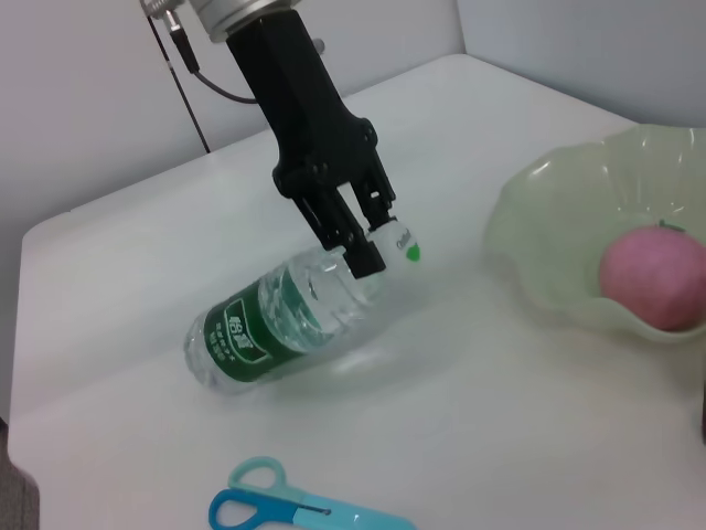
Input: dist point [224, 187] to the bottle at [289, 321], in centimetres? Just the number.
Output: 39.0
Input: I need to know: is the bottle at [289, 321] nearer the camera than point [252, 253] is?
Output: yes
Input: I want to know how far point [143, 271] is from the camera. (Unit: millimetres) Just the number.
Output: 641
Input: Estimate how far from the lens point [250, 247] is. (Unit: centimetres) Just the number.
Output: 62.5
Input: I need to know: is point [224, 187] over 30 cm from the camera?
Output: yes
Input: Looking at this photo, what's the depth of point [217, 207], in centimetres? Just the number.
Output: 71.0
